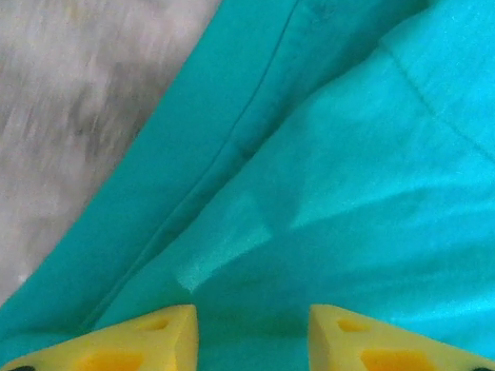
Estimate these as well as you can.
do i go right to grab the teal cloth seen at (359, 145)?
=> Yes.
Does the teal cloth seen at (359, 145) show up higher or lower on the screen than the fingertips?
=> Higher.
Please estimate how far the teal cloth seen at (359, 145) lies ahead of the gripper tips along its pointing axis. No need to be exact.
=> 1 in.
